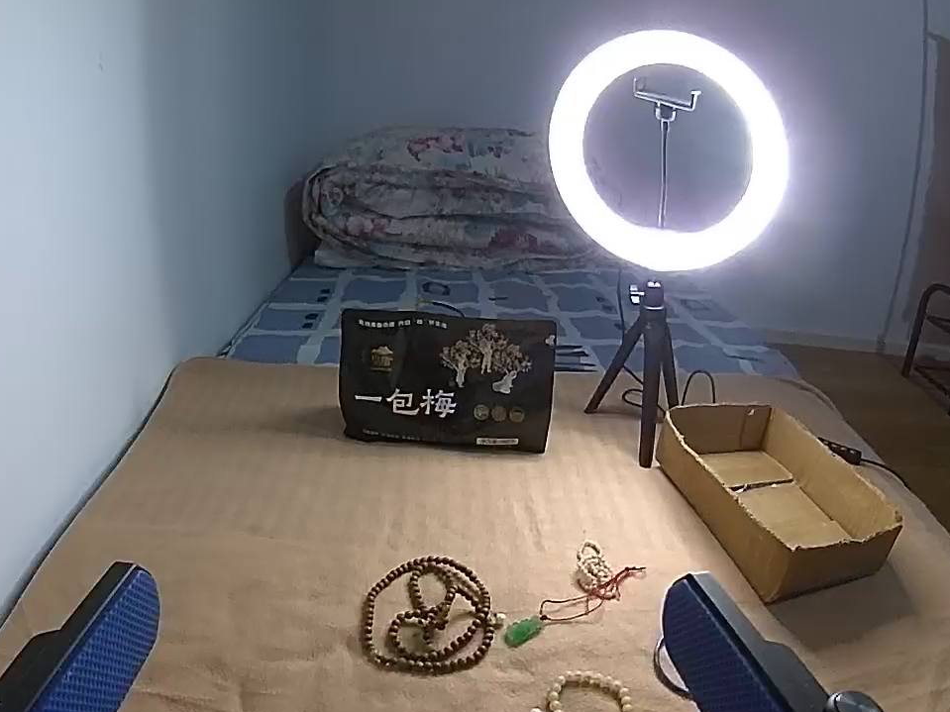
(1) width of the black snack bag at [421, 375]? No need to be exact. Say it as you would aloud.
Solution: fourteen centimetres
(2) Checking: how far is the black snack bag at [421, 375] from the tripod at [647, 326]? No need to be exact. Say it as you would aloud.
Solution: twenty-seven centimetres
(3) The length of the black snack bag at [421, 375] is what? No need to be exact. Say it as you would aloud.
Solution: twenty-four centimetres
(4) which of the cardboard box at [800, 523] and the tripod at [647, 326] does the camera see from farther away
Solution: the tripod
